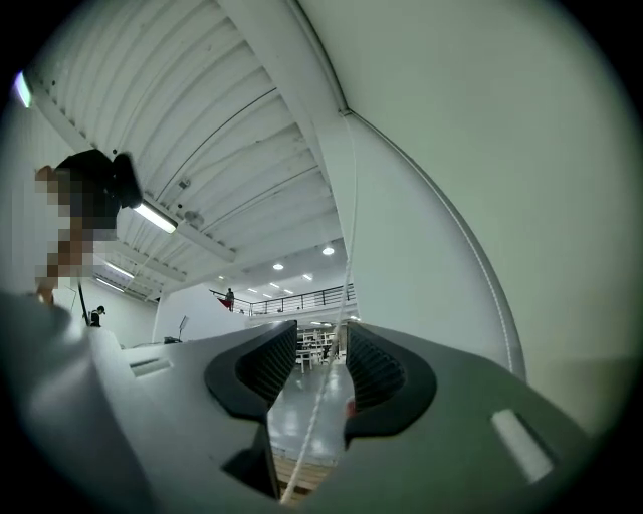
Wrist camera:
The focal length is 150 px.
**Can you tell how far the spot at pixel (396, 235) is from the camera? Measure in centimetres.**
About 24.4cm.

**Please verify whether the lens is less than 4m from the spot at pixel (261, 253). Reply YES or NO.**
YES

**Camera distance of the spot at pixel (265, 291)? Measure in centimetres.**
That's 531.7cm.

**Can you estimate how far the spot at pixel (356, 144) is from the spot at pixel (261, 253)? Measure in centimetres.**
Close to 185.9cm.

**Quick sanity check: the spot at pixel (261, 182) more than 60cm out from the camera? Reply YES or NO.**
YES

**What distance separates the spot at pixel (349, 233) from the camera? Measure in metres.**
Roughly 0.285m.

